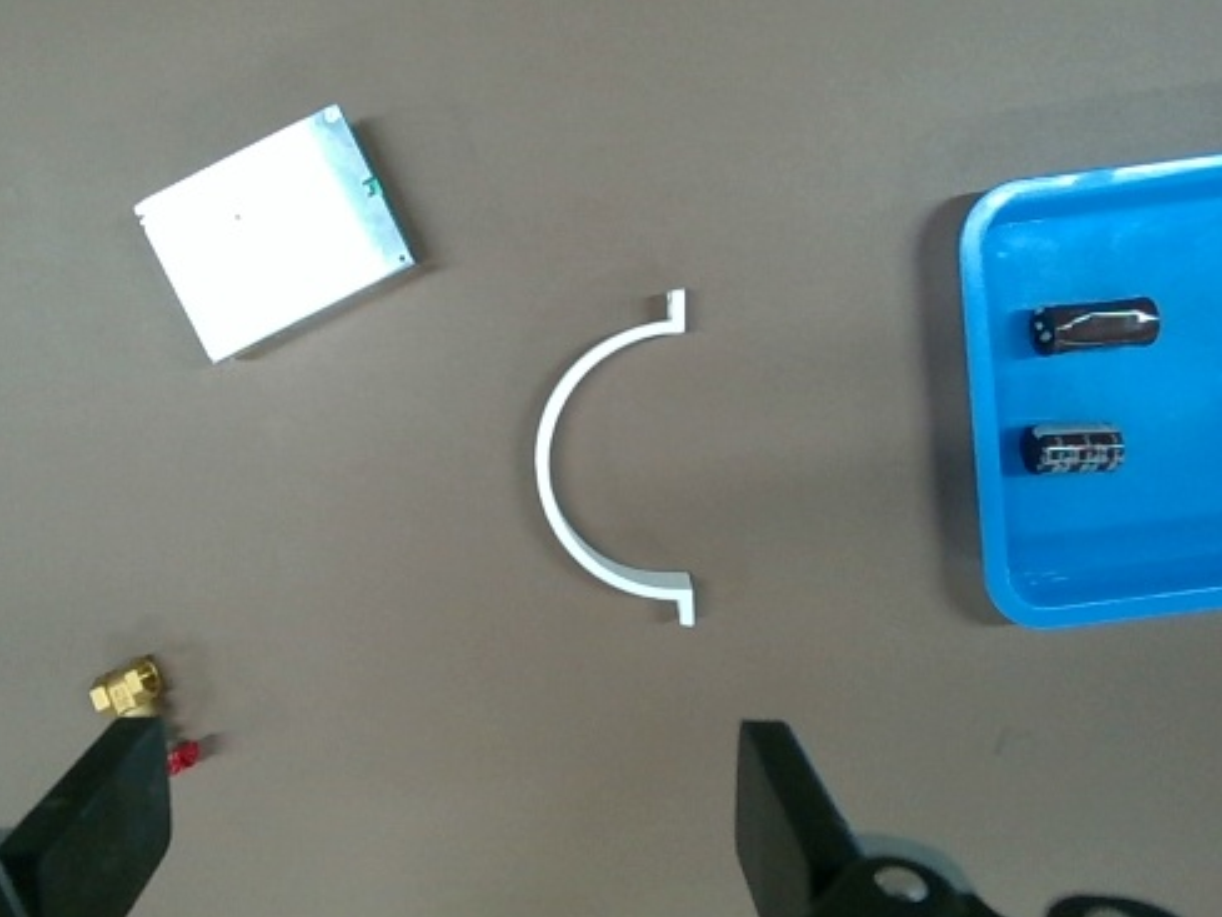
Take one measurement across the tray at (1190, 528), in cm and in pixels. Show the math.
Real size ≈ 25.9 cm
Opposite edges: (1129, 169), (1162, 612)
Apparent size = sqrt((1162 - 1129)^2 + (612 - 169)^2) = 444 px
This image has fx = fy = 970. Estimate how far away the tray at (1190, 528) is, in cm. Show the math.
Depth = focal length * real size / apparent size = 970 * 25.9 / 444 = 56.6 cm
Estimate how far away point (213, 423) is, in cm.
59.3
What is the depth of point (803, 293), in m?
0.579
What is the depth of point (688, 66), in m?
0.566
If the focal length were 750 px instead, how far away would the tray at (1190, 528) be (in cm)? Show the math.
Depth = focal length * real size / apparent size = 750 * 25.9 / 444 = 43.8 cm
